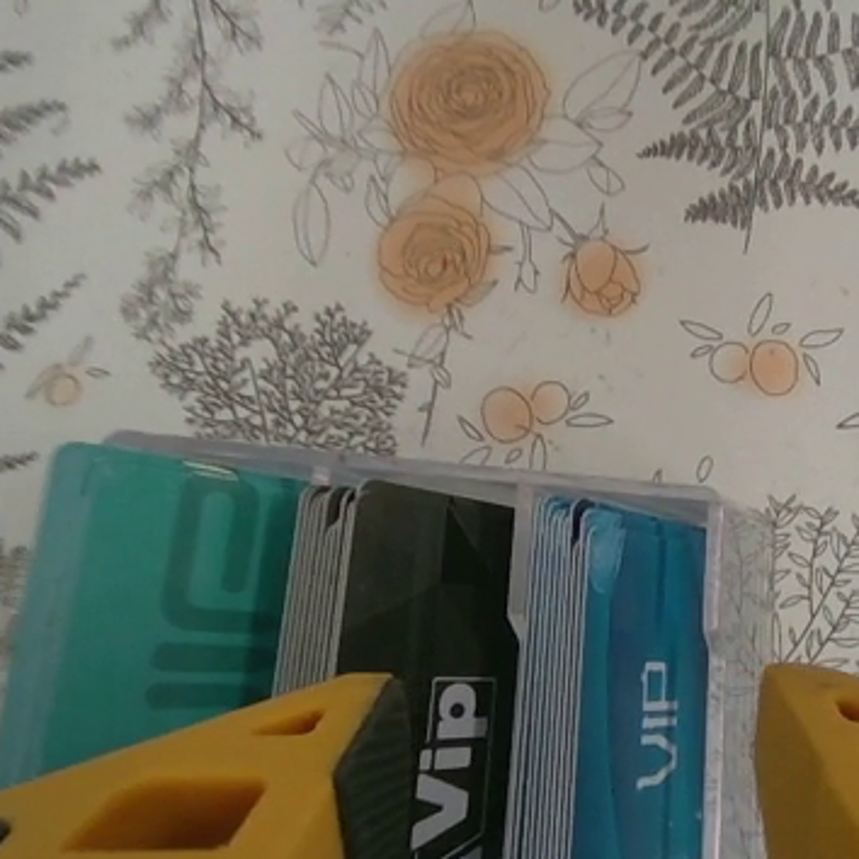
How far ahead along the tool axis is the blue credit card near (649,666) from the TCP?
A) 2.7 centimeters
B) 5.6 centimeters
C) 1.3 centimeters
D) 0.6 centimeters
B

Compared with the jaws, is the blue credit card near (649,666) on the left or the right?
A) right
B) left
A

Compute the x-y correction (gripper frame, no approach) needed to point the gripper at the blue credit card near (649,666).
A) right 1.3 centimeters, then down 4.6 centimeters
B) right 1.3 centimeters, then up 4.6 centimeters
A

